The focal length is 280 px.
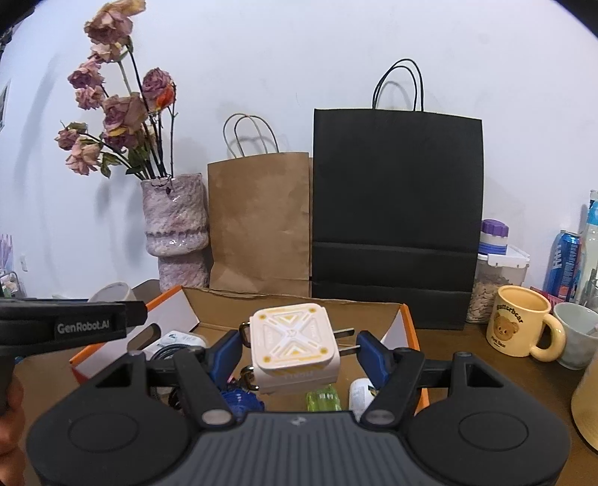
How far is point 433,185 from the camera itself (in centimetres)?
34.5

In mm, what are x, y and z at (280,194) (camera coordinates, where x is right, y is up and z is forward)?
(-33, 126, 456)

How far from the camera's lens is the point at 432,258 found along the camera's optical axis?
0.376 metres

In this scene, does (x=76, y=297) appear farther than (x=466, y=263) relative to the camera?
Yes

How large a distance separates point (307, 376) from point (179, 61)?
695 millimetres

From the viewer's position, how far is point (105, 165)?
0.409 meters

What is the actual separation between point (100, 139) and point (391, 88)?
58.6cm

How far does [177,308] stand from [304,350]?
1.067ft

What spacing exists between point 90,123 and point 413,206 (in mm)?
894

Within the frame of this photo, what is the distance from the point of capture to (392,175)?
1.175 ft

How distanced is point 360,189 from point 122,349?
0.378 meters

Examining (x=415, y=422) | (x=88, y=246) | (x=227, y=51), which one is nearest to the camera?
(x=415, y=422)

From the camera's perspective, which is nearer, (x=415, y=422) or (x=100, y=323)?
(x=415, y=422)

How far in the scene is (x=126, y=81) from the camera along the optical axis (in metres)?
0.472

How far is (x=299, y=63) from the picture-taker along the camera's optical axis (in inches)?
16.68

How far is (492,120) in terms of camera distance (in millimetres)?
371

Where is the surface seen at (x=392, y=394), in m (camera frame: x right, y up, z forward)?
(0.025, -0.033, 0.066)

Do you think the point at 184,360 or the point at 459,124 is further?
the point at 459,124

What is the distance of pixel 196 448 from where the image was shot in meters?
0.044

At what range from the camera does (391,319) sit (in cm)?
34.6

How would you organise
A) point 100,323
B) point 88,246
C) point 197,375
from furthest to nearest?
point 88,246 → point 100,323 → point 197,375

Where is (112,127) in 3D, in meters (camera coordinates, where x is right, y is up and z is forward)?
(-0.301, 0.228, 0.326)

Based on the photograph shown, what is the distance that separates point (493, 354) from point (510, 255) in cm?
15.9
